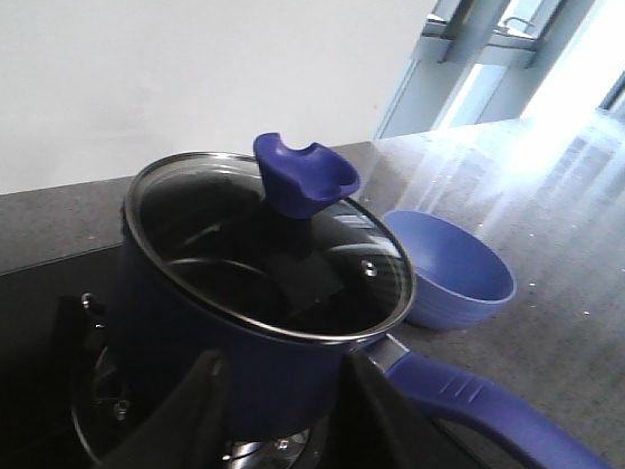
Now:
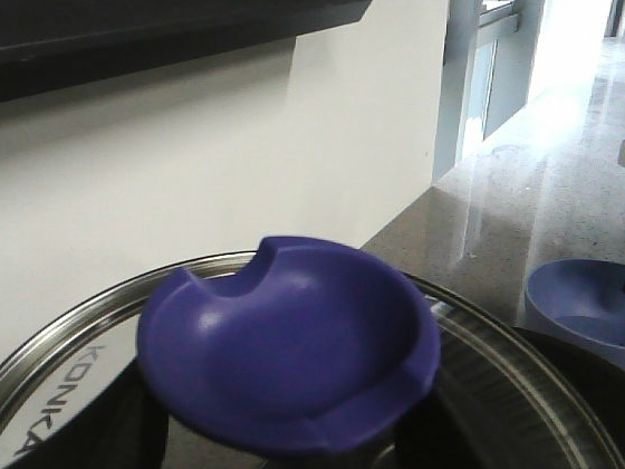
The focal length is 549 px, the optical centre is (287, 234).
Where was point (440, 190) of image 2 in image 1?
[376, 149]
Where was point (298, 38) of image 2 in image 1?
out of view
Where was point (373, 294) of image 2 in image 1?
moved
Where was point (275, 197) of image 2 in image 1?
[203, 51]
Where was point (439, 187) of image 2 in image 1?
[376, 145]
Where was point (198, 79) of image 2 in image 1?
out of view
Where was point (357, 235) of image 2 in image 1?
hidden
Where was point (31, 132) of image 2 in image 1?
out of view
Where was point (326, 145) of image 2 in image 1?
[274, 34]
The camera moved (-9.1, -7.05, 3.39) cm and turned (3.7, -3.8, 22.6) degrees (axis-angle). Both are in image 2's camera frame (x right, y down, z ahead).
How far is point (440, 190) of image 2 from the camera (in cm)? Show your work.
Same point in image 1: (376, 149)
Lens distortion: small
Without the rotation = (376, 149) rotated by (-3.7, 3.8, -22.6) degrees = (379, 149)
Disparity in x = 379 - 440 = -61 px
Pixels from centre = 379 - 287 = 92 px
Depth = (focal length × move right - pixels from centre × move ahead) / disparity = (549 × (-9.1) - 92 × 3.39) / (-61) = (-4995.9 - 311.88) / (-61) = -5307.78 / (-61) = 87.0 cm
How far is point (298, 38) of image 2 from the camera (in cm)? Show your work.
Same point in image 1: out of view, so can't triangulate
Depth by eye ≈ 49.3 cm
